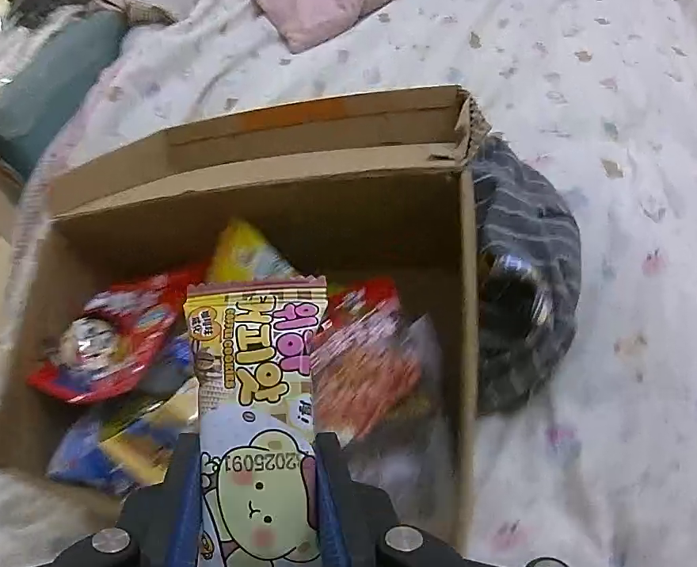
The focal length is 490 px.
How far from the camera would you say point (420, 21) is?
24.99 inches

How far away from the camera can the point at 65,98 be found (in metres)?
0.57

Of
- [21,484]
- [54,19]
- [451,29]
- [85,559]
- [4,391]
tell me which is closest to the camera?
[85,559]

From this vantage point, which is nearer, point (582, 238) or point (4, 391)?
point (4, 391)

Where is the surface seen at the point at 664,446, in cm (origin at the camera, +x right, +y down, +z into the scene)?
(18.9, 8.6, 22.9)

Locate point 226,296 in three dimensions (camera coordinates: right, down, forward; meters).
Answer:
(-0.032, 0.003, 0.127)

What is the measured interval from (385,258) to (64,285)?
0.23m

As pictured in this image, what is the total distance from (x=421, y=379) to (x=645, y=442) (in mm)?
150

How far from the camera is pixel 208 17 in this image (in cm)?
70.1

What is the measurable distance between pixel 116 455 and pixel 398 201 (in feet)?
0.67

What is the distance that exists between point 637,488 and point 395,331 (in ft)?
0.55

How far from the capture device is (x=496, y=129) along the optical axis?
17.49 inches

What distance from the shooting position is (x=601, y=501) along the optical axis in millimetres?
227

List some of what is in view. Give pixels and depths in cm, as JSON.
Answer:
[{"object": "dark striped cloth", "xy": [531, 307], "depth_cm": 26.1}, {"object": "cookie bar packet", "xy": [258, 401], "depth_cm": 11.5}]

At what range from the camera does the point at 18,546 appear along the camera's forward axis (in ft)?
0.89

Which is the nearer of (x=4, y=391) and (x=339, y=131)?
(x=4, y=391)

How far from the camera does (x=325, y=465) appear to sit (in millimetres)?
103

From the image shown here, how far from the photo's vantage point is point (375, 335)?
0.792ft
